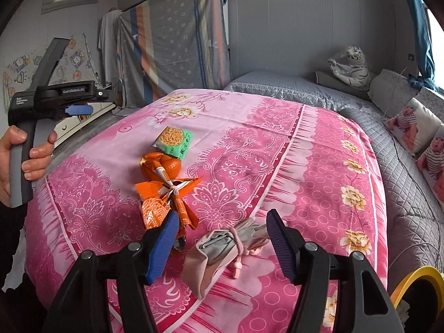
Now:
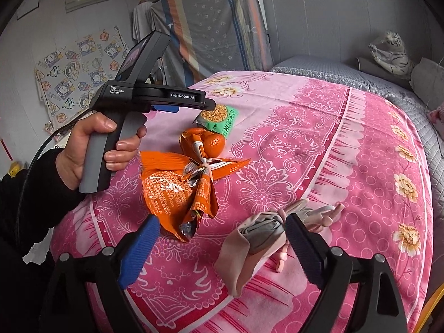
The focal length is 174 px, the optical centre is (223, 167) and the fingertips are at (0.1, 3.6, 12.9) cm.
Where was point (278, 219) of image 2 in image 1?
[229, 235]
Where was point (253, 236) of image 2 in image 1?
[209, 250]
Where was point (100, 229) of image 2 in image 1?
[75, 250]
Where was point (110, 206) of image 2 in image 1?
[81, 228]
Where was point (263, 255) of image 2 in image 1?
[219, 266]
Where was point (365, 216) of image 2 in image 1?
[310, 226]
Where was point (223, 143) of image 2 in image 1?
[179, 166]
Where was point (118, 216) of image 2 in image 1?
[89, 237]
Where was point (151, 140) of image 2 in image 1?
[112, 163]
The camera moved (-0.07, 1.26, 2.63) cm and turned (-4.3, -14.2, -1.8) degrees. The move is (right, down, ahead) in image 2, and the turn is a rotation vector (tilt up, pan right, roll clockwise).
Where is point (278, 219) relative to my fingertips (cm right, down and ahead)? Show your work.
Match in image 1: (229, 235)
Lens distortion: small
Corrected for the turn = (229, 235) rotated by (4.3, 14.2, 1.8) degrees = (271, 223)
Disparity in x = 271 - 278 = -7 px, too small to triangulate
Depth by eye ≈ 12.7 cm
Right of the camera ≈ 4.3 cm
Down from the camera ≈ 4.1 cm
From the fingertips = (right, down, depth) - fingertips = (4.3, 4.1, 12.7) - (0.1, 3.6, 12.9) = (4.2, 0.5, -0.2) cm
Between the fingers? maybe
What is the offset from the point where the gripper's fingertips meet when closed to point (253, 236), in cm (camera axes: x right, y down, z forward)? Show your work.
Match in image 1: (209, 250)
Lens distortion: small
Corrected for the turn = (209, 250) rotated by (4.3, 14.2, 1.8) degrees = (250, 235)
Disparity in x = 250 - 253 = -3 px, too small to triangulate
Depth by eye ≈ 12.3 cm
Right of the camera ≈ 2.3 cm
Down from the camera ≈ 5.2 cm
From the fingertips = (right, down, depth) - fingertips = (2.3, 5.2, 12.3) - (0.1, 3.6, 12.9) = (2.2, 1.6, -0.6) cm
Between the fingers? maybe
